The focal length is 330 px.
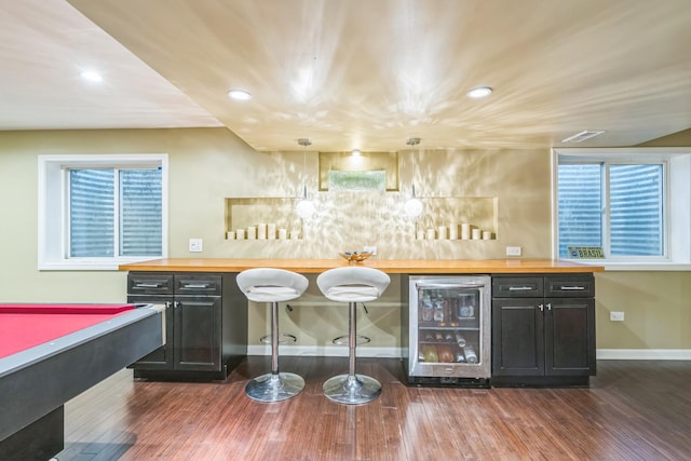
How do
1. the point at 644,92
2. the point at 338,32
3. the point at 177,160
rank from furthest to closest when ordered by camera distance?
the point at 177,160
the point at 644,92
the point at 338,32

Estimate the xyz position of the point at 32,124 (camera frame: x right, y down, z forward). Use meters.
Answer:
(-3.03, -1.03, 3.19)

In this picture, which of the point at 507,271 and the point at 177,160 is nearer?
the point at 507,271

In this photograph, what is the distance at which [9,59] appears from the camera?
1971 mm

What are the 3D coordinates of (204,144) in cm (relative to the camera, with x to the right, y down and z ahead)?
(-142, -87, 332)

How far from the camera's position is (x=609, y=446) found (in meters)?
1.87

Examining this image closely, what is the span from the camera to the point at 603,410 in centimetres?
223

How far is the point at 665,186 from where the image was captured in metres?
3.34

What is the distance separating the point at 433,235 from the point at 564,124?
4.62 ft

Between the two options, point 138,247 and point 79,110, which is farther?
point 138,247

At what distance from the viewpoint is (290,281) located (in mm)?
2350

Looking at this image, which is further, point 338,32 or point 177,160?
point 177,160

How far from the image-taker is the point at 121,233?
355cm

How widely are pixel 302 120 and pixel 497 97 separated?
129 cm

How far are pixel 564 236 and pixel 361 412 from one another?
2742mm

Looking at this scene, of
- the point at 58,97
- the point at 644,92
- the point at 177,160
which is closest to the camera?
the point at 644,92

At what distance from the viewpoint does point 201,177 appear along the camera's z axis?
10.9 ft

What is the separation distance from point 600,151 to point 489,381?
98.0 inches

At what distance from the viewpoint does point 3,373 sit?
0.93 metres

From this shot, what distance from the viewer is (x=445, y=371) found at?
257cm

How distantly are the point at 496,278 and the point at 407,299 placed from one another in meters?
0.71

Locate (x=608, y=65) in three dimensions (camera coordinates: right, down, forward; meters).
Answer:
(1.30, -0.81, 1.62)

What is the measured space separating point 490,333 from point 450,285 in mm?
480
